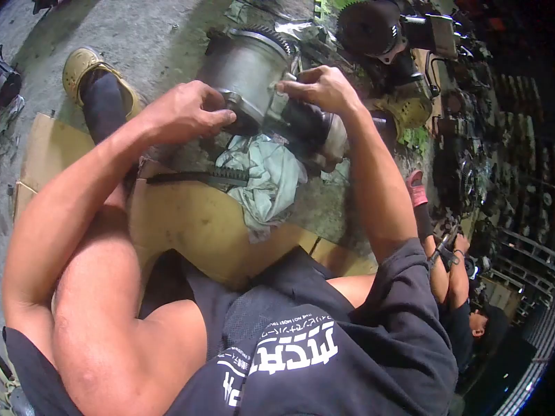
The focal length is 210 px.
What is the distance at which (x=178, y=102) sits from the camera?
194 millimetres

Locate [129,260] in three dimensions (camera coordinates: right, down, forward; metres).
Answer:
(-0.163, 0.058, 0.191)

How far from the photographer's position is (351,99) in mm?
284

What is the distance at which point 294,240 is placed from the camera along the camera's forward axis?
1.835 ft

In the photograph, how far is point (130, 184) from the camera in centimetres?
37.7

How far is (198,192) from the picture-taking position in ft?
1.45

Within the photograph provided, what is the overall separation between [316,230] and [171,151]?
415 mm

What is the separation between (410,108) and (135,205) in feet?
2.32

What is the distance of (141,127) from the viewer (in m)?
0.17

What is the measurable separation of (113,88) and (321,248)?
0.63m

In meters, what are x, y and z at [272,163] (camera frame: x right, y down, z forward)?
(-0.009, -0.093, 0.442)

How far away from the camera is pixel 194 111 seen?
0.675 ft

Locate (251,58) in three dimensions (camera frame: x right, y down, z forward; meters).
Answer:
(-0.035, -0.241, 0.281)

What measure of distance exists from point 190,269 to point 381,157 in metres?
0.41

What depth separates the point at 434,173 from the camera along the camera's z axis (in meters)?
0.79

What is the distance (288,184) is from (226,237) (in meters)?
0.19

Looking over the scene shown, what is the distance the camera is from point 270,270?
52.7 cm
